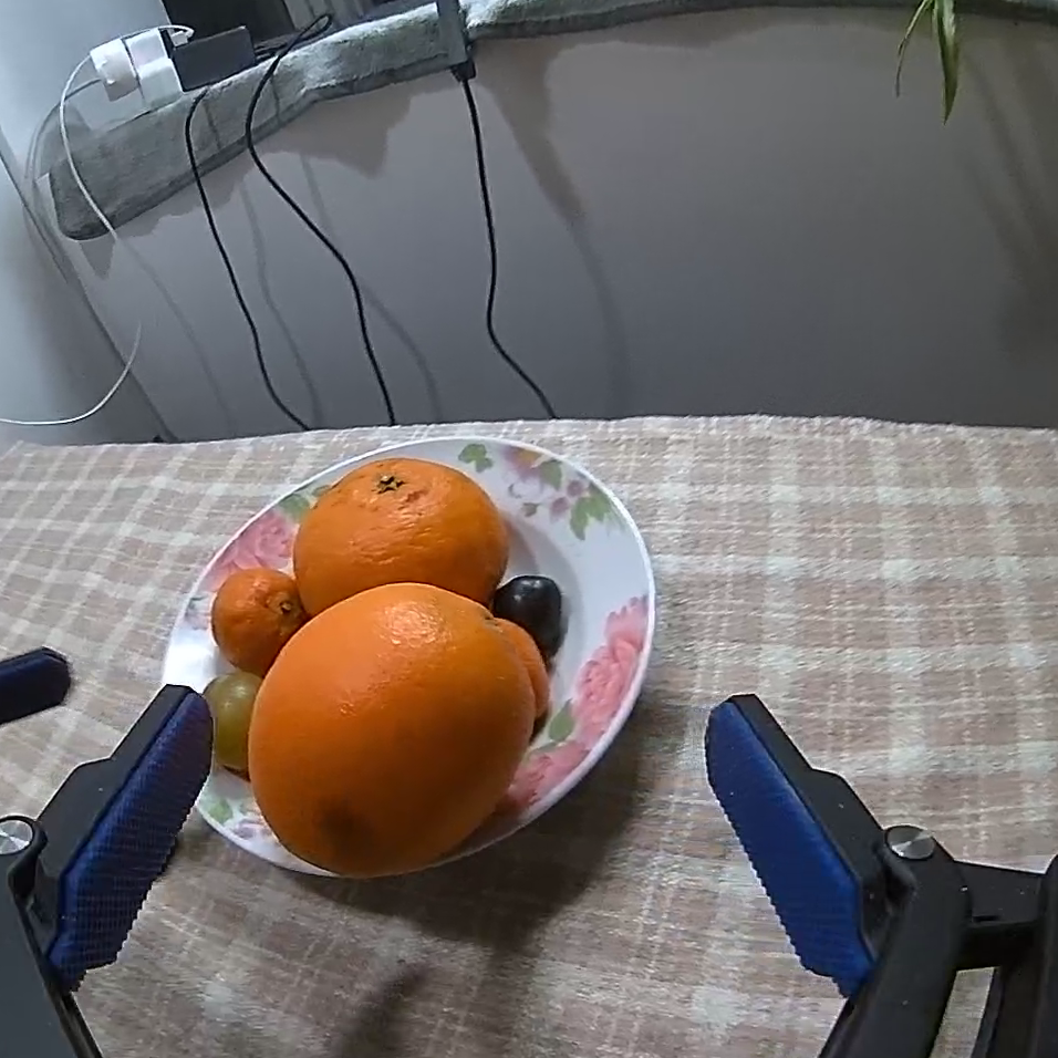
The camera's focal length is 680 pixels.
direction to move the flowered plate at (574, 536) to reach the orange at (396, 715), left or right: left
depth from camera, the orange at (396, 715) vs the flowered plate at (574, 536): closer
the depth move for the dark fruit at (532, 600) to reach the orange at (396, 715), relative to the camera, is closer
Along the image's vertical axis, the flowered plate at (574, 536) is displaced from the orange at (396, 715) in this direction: up.
